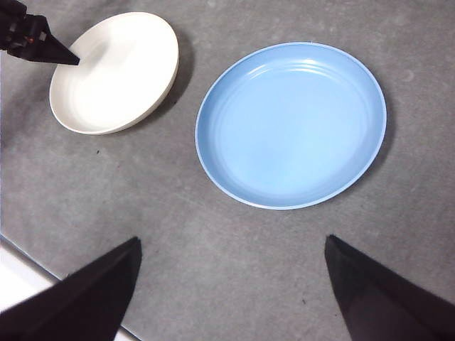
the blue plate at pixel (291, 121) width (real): 20 cm
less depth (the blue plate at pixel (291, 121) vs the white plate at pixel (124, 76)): The blue plate
